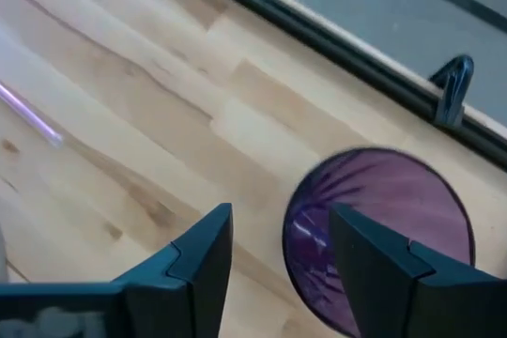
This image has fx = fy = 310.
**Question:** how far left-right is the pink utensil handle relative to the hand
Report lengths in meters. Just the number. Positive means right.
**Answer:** -0.261

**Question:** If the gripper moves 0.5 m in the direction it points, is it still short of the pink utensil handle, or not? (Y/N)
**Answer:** N

